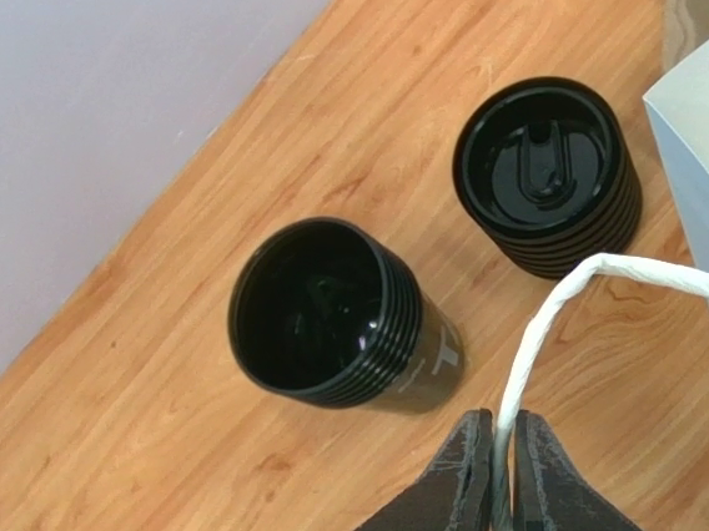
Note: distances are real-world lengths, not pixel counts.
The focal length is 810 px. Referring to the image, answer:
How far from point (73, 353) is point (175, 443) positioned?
130 millimetres

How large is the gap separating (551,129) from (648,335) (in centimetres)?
12.7

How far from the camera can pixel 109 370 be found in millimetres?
631

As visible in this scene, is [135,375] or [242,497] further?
[135,375]

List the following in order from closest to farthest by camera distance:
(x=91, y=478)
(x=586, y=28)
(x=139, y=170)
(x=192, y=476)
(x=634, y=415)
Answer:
(x=634, y=415) < (x=586, y=28) < (x=192, y=476) < (x=91, y=478) < (x=139, y=170)

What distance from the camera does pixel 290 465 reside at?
52.5 cm

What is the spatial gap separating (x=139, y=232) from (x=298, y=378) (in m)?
0.30

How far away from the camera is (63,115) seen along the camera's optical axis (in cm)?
58.8

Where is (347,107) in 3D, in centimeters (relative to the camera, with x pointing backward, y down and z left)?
(-60.5, -11.3, 0.2)

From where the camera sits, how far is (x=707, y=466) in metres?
0.40

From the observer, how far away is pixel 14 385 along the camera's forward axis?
67.5cm

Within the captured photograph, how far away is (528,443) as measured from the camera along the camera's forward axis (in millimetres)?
119

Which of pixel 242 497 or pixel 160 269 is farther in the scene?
pixel 160 269

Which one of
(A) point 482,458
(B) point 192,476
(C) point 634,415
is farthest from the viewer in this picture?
(B) point 192,476

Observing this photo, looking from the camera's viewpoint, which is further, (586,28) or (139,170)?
(139,170)

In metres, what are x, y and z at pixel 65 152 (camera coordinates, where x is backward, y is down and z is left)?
(-0.604, -0.075, 0.192)

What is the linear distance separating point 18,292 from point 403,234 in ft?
0.98

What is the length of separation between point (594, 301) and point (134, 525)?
346mm

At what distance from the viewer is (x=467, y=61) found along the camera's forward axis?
0.56m

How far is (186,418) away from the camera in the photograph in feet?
1.90

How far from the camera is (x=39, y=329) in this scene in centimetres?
68.2

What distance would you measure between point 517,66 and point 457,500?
485 millimetres

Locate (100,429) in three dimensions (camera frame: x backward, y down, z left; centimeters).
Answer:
(-61.6, 11.9, 17.9)
